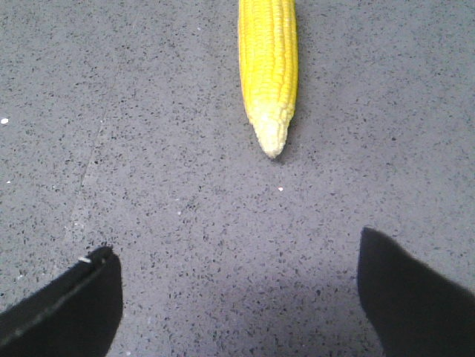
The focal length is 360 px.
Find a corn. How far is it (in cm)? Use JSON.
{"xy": [269, 60], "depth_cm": 27.8}
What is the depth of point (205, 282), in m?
0.239
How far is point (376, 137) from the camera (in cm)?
29.5
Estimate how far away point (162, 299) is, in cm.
23.4
